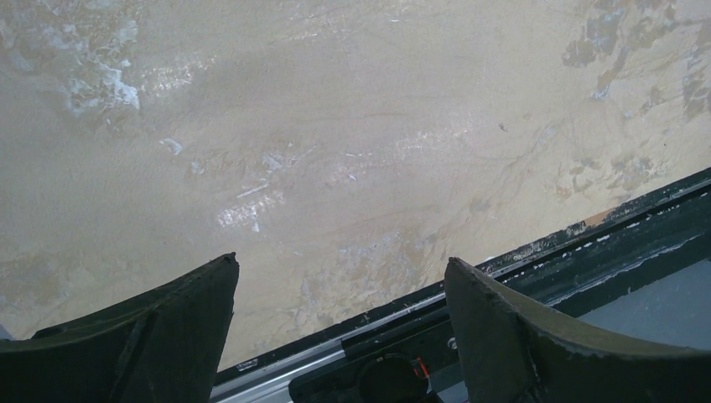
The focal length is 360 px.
What's the distance to pixel (x=621, y=293) from the camera position (inches)? Roughly is fine. Answer in JSON.

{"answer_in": 19}

Looking at this photo, is pixel (x=451, y=213) or pixel (x=148, y=225) farther from where the picture was taken? Answer in JSON.

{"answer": "pixel (x=451, y=213)"}

closer to camera: pixel (x=348, y=60) or pixel (x=662, y=167)? Answer in JSON.

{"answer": "pixel (x=348, y=60)"}

I'd like the distance from the camera to pixel (x=539, y=198). Report lengths in inches. Roughly is fine. Answer in JSON.

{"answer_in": 15}

Report the depth value at pixel (x=628, y=123). Report lengths in inches. Roughly is fine. Answer in JSON.

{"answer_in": 15}

Next, the distance between pixel (x=451, y=213) and pixel (x=621, y=293). Report lengths in inches. Roughly is fine. Answer in JSON.

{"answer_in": 12}

How far apart, point to point, are pixel (x=662, y=167) and pixel (x=148, y=225) (inches)? Roughly is fine. Answer in JSON.

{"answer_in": 21}

